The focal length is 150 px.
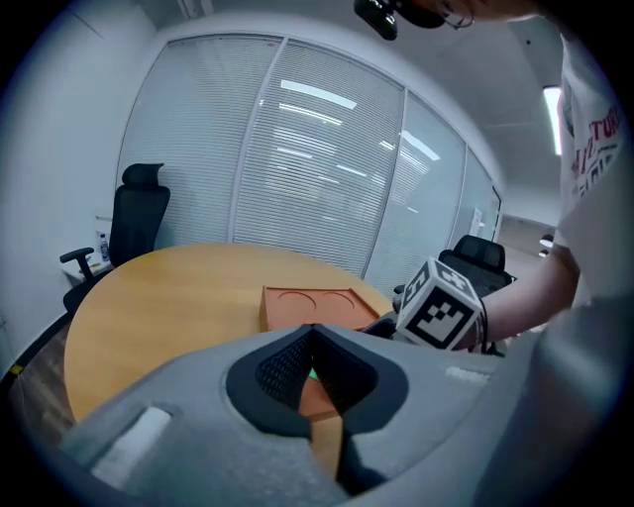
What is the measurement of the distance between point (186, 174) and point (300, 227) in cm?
86.5

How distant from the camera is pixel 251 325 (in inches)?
11.77

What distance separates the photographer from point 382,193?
1078 mm

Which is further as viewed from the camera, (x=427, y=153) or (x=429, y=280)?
(x=427, y=153)

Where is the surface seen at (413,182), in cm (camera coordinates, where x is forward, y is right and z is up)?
(110.4, 85.7, 59.3)

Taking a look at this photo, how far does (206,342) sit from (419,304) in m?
0.343

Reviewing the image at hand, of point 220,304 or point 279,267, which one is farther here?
point 279,267

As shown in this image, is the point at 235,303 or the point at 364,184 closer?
the point at 235,303

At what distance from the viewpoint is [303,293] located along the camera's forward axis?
35.2cm

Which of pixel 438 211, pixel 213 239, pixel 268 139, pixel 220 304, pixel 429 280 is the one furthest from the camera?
pixel 438 211

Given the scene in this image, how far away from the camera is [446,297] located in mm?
101

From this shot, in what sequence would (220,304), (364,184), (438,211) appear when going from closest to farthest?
(220,304), (364,184), (438,211)

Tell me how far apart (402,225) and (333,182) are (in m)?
0.726

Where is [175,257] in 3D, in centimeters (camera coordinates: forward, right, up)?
(46.1, -54.9, -3.0)

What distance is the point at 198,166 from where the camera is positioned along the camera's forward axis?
747 mm

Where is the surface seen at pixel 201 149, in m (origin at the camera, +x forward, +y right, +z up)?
(0.714, -0.736, 0.657)

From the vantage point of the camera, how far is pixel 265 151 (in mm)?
820

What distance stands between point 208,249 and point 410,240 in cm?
155.3

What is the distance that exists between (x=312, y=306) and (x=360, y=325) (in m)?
0.108

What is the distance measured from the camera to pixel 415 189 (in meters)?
1.128

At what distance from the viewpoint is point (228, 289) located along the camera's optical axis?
39.7 cm

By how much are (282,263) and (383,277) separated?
1.034m

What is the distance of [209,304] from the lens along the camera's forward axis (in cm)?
31.6
